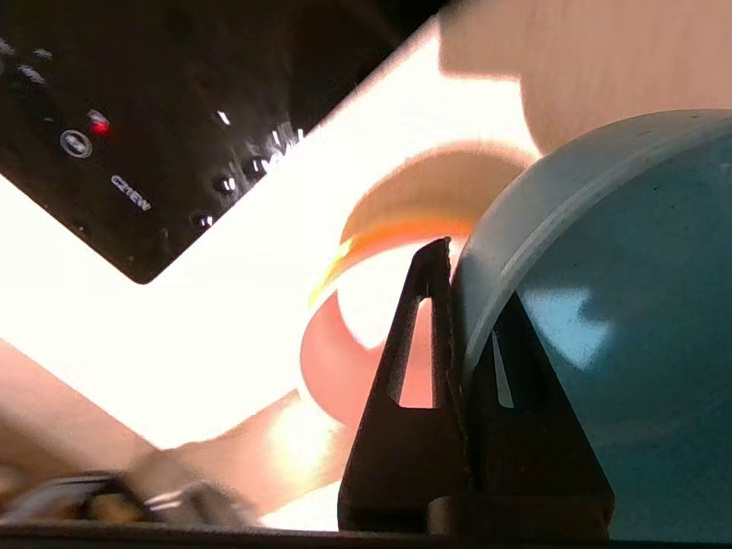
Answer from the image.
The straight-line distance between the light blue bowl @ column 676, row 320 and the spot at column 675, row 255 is 23 mm.
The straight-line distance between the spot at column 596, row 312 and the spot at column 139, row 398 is 296 mm.
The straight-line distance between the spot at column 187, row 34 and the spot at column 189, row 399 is 220 mm.
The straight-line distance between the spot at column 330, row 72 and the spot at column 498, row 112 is 80 mm.
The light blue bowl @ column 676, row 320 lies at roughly 148 mm from the camera.
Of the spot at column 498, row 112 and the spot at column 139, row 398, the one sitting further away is the spot at column 139, row 398.
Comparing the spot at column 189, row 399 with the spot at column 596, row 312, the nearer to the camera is the spot at column 596, row 312.
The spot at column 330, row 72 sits 226 mm from the camera.
